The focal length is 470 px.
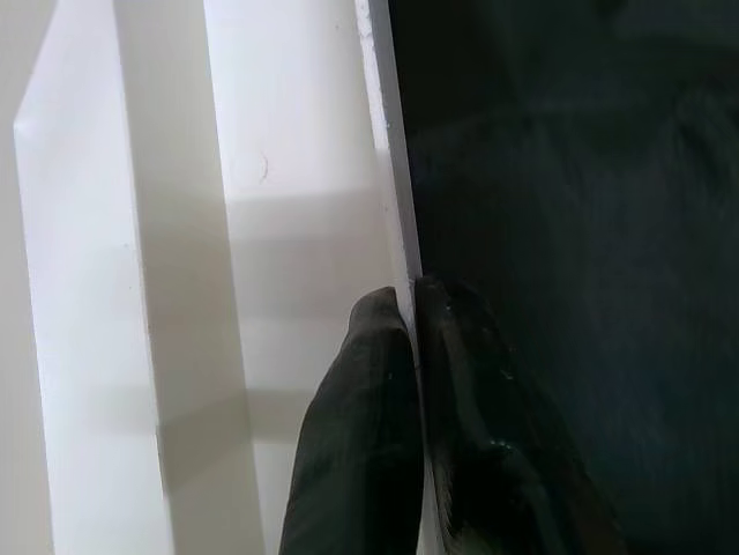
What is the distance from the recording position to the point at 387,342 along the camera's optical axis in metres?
0.070

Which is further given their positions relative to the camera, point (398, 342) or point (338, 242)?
point (338, 242)

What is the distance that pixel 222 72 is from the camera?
168 mm

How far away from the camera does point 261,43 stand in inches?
6.50

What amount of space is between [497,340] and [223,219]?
133mm

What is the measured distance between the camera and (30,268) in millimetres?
199

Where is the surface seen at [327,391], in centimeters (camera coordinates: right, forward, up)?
(-0.7, 6.9, -1.7)

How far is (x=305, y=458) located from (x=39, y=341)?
7.60 inches

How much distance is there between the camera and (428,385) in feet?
0.236

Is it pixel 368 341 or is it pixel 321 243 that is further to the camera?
pixel 321 243

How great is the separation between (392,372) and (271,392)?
4.01 inches

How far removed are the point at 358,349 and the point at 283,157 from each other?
111 millimetres

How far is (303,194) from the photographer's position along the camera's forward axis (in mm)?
162

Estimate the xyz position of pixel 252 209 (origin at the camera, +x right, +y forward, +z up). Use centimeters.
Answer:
(-4.4, 16.8, 2.4)

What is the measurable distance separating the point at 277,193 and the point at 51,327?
0.386ft

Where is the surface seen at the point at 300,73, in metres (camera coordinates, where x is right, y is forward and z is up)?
(-0.024, 0.154, 0.067)

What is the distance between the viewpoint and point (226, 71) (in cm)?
16.8

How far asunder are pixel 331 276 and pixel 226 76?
0.083 m

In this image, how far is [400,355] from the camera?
0.228 feet

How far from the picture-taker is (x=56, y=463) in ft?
0.647

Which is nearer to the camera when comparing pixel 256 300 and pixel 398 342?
pixel 398 342
